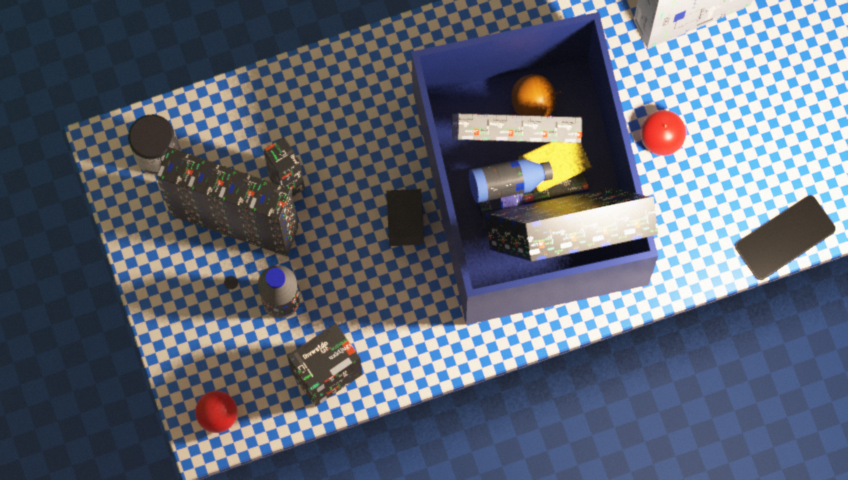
Find the depth of pixel [417, 91].
1. 9.13 meters 2. 4.71 meters

2

Pixel [146, 206] and pixel [795, 366]: which of them is farther from the lens?
1. pixel [795, 366] 2. pixel [146, 206]

1

Along the viewing direction, how far away is pixel [795, 326]?
1. 5.71 meters 2. 2.85 meters 3. 11.42 meters

1

Let me know the depth of the box at [405, 217].
1. 2.35 meters 2. 4.73 meters

2

